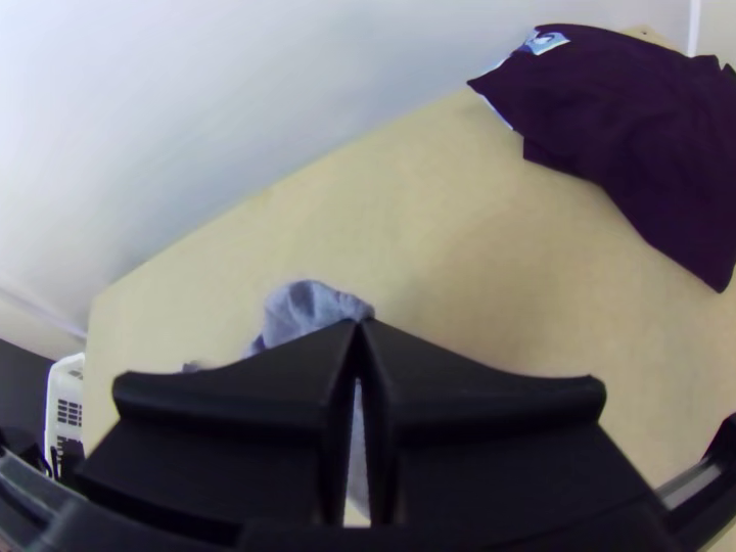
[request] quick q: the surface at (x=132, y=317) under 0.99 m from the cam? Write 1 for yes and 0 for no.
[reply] 1
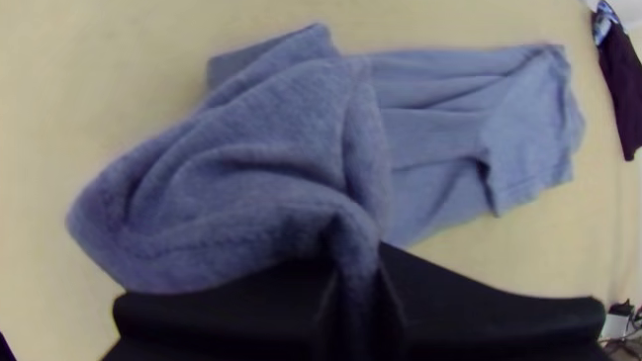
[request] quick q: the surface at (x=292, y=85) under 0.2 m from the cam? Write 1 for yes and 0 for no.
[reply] 1
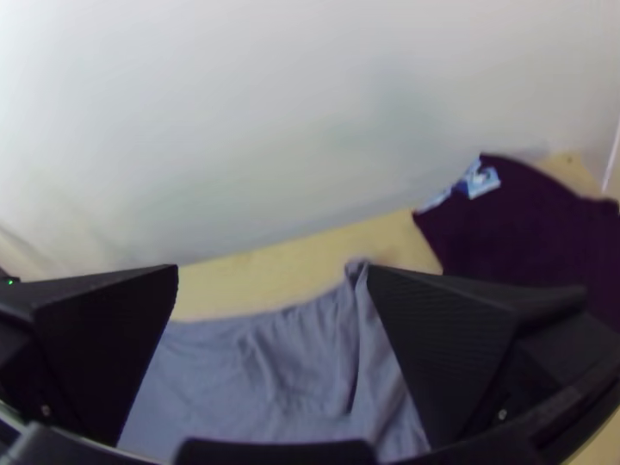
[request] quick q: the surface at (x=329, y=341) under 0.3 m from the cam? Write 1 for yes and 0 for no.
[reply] 0
